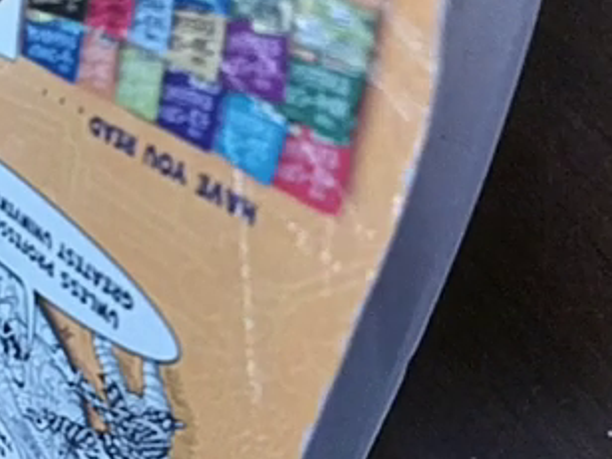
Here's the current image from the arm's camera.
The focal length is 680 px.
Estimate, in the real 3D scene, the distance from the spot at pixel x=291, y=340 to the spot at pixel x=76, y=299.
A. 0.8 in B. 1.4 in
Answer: B
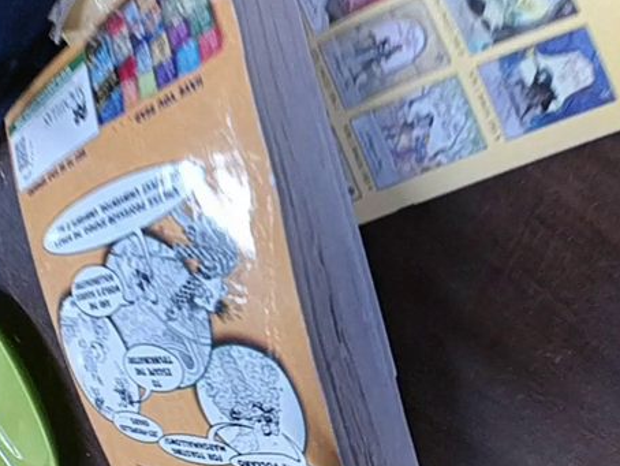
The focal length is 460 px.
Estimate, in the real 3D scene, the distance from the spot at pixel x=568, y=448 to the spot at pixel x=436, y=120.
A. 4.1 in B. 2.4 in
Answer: A
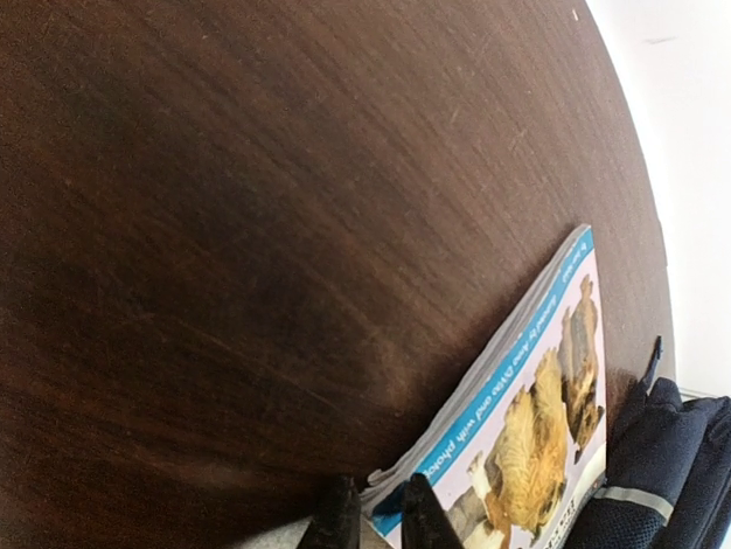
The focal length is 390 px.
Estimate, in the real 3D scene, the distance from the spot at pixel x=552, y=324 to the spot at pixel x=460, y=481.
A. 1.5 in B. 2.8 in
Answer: B
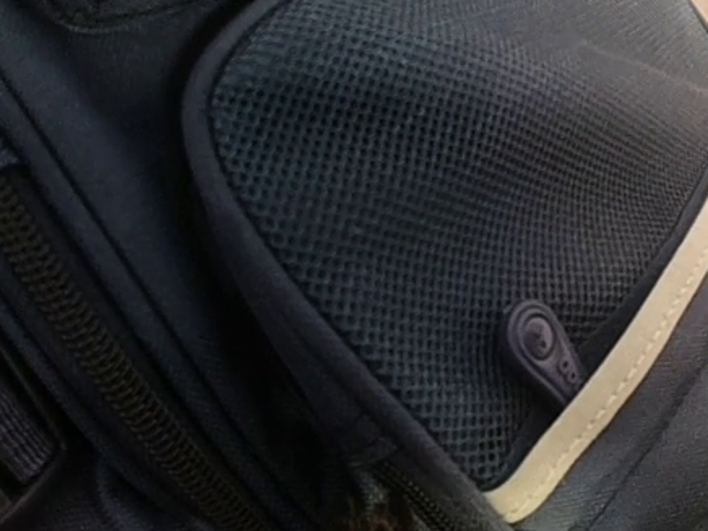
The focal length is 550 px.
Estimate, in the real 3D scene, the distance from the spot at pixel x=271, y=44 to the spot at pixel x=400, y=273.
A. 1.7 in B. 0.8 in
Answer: A
